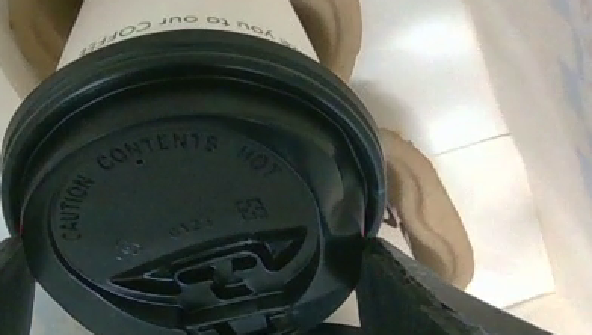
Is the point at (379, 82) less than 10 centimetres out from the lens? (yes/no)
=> no
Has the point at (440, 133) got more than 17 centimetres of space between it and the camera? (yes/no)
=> yes
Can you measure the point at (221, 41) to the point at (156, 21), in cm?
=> Best guess: 2.0 centimetres.
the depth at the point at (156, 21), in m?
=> Depth: 0.138 metres.
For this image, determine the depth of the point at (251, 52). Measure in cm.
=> Roughly 12.8 centimetres from the viewpoint.
